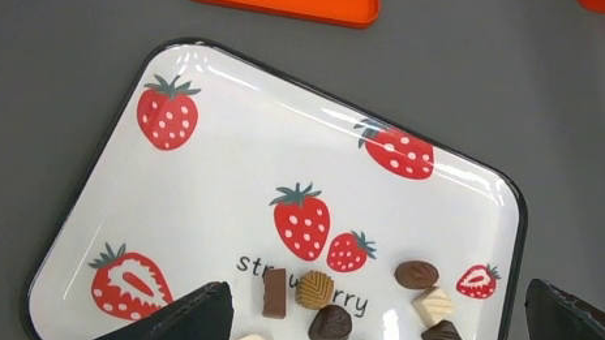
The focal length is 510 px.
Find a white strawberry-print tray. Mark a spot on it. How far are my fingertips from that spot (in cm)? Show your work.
Where the fingertips would meet: at (377, 293), depth ≈ 14.9 cm
White strawberry-print tray: at (235, 171), depth ≈ 40.5 cm
Forward = object depth - fingertip depth = 40.5 - 14.9 = 25.6 cm
Right of the fingertips ≈ -11.2 cm
Down from the fingertips ≈ -6.4 cm
Distance = √(forward² + right² + down²) = √(25.6² + (-11.2)² + (-6.4)²) = 28.7 cm
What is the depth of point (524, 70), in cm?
54.2
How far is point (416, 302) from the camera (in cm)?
42.2
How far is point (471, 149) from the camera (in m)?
0.491
